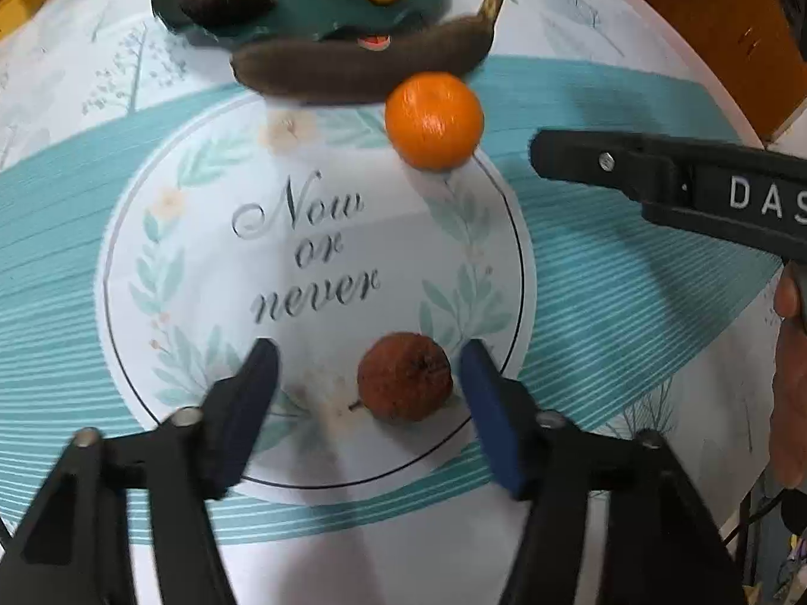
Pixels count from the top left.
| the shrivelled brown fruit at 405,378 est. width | 0.031 m |
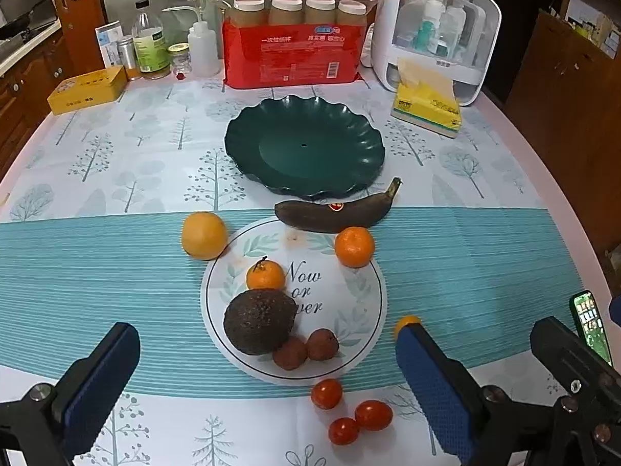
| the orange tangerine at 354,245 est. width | 0.045 m |
